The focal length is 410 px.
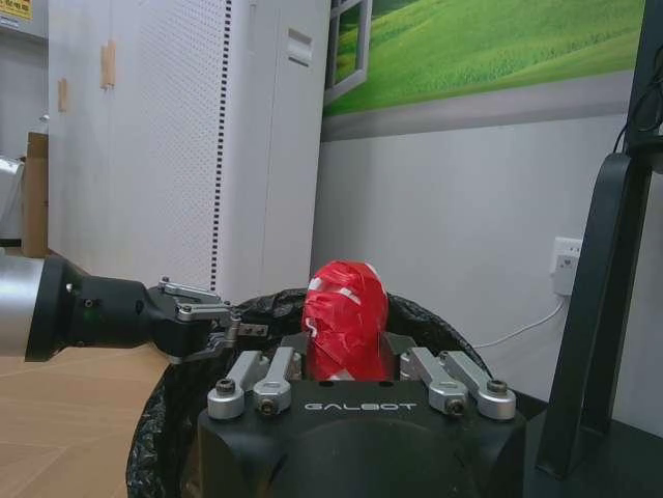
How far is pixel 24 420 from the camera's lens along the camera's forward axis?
2.635 ft

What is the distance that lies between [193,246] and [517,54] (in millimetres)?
895

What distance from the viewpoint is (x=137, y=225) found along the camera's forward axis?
124.4cm

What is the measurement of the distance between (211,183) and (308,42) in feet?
1.41

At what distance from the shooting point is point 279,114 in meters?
0.96

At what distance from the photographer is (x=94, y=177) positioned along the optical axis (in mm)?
1714

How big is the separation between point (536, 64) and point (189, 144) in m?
0.83

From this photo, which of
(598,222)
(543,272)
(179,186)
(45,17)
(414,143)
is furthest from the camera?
(45,17)

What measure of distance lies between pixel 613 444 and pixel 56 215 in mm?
2661

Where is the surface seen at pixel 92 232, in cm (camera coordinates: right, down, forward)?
(-102.3, -8.6, 175.9)

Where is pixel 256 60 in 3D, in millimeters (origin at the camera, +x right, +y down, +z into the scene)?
(-157, -427, 898)

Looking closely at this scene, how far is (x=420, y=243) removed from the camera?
1.15 metres

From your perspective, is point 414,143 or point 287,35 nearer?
point 287,35

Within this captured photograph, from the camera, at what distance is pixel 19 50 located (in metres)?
2.63

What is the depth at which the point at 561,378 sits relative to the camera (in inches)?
24.23

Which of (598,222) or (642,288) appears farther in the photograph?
(642,288)

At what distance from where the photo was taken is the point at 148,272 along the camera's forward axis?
1.19 metres

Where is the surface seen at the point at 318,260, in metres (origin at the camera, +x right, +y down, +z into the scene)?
(-0.029, 0.030, 1.455)

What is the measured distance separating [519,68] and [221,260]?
0.82m

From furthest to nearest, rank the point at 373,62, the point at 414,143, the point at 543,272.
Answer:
the point at 373,62 → the point at 414,143 → the point at 543,272

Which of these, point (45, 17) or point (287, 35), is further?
point (45, 17)

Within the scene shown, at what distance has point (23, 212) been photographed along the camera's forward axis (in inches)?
98.33

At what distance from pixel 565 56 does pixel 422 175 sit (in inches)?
16.69
